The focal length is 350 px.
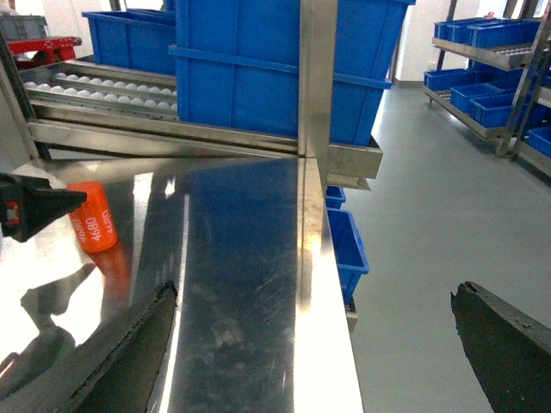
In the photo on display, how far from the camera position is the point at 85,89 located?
3.359ft

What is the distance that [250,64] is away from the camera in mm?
723

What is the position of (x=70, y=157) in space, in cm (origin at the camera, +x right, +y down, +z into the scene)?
(-48.1, -13.2, 78.4)

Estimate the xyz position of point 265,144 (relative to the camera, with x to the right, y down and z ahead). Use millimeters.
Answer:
(-33, -157, 770)

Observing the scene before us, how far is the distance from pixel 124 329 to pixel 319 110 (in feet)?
2.158

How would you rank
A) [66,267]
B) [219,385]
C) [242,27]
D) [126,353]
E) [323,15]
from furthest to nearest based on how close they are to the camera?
[242,27] > [323,15] > [66,267] > [219,385] > [126,353]

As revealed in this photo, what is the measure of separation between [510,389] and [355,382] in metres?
0.239

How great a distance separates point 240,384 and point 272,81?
628mm

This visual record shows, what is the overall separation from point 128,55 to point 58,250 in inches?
36.95

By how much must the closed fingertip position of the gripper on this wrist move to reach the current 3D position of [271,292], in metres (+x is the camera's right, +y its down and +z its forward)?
(-0.019, 0.066, 0.288)

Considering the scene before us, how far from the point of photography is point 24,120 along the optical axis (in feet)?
2.329

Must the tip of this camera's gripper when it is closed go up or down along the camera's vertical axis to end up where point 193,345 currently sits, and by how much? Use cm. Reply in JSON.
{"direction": "down", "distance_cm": 10.2}

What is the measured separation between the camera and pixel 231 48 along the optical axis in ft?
2.358

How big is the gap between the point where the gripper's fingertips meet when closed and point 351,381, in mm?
233

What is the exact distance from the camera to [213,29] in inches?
27.68

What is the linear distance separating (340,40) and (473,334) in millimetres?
721

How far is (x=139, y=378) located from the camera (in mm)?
83

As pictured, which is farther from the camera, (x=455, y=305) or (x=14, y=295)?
(x=14, y=295)

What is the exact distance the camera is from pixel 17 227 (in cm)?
34.6

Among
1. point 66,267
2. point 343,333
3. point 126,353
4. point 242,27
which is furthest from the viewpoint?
point 242,27

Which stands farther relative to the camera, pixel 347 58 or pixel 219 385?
pixel 347 58

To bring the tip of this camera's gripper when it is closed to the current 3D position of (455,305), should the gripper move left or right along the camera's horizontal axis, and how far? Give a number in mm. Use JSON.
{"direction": "right", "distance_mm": 44}

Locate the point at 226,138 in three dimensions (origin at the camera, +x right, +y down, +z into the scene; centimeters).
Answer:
(-11.9, -16.9, 76.8)

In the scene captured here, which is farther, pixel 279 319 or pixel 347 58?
pixel 347 58

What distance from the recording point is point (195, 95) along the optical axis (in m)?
0.777

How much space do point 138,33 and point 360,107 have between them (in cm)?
81.6

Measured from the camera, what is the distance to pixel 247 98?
770 millimetres
